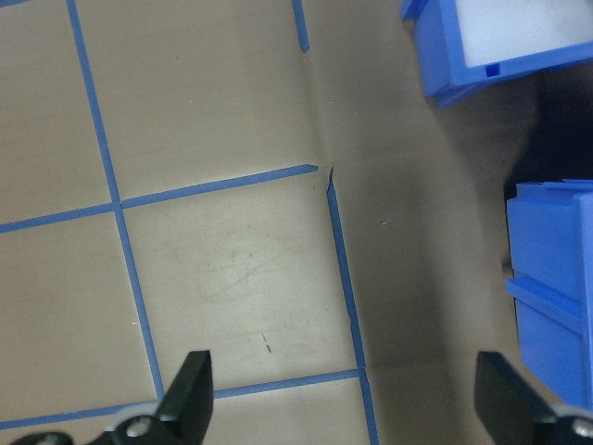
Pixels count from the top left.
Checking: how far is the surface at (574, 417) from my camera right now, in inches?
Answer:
I'd estimate 4.0 in.
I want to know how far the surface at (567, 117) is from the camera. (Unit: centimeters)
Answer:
Looks like 44.7 cm.
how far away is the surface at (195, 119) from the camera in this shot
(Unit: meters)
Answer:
It's about 0.473 m away.
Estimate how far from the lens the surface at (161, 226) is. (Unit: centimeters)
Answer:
The depth is 48.8 cm.
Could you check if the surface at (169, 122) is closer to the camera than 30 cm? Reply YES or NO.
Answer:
NO.
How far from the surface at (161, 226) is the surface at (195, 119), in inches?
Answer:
That's roughly 5.0 in.
